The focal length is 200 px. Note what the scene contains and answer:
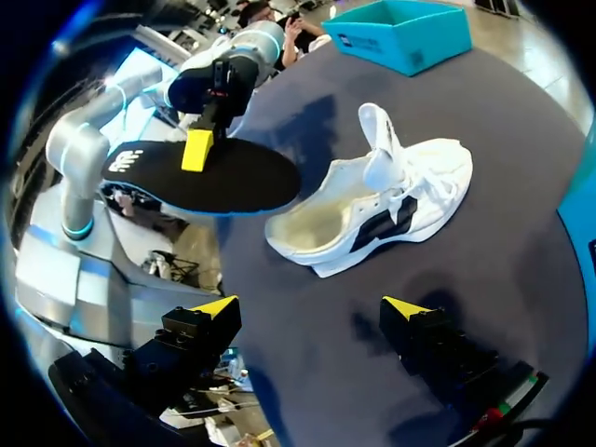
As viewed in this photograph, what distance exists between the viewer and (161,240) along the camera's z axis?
2470 mm

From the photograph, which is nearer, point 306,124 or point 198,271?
point 306,124

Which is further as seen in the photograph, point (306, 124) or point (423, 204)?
point (306, 124)

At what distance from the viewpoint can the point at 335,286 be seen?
0.284 meters

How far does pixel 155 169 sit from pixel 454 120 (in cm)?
44.0

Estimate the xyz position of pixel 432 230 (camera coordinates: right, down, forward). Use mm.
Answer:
(157, 2, 218)

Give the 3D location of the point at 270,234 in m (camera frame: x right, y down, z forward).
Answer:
(-0.046, 0.006, 0.218)

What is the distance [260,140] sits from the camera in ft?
1.752

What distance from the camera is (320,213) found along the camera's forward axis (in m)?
0.248

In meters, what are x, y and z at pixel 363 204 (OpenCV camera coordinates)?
(0.049, -0.023, 0.178)

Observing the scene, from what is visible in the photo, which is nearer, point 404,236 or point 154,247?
point 404,236

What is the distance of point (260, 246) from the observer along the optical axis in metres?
0.394

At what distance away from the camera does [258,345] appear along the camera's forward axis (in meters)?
0.324

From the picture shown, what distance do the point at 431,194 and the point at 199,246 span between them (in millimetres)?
2405

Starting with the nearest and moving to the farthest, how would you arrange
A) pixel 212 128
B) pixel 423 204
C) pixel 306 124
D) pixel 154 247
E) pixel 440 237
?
pixel 212 128 < pixel 423 204 < pixel 440 237 < pixel 306 124 < pixel 154 247

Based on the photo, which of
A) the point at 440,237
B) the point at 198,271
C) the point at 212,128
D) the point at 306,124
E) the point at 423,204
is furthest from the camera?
the point at 198,271

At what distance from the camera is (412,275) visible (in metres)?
0.230

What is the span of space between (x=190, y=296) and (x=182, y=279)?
1816mm

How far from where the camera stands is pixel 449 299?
0.193m

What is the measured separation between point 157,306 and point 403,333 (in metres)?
0.667

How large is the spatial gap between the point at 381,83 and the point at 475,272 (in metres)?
0.437

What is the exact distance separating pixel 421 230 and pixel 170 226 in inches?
123.90

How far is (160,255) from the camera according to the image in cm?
156.3
